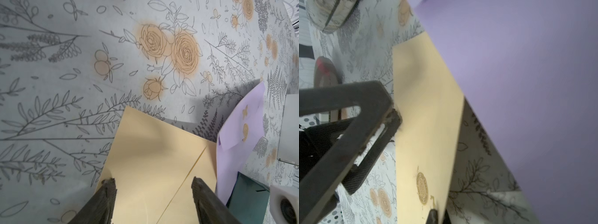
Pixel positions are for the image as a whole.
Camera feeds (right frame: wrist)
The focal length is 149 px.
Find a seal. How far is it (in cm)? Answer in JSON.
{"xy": [422, 188], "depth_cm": 13.4}
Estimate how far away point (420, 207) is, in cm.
14.0
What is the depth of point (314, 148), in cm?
12.8
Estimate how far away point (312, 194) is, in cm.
6.1
